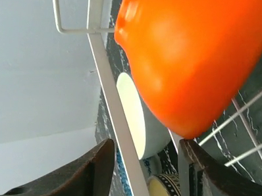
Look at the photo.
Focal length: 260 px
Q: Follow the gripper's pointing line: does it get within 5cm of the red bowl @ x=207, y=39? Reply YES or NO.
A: NO
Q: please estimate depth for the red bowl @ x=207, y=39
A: 10.5cm
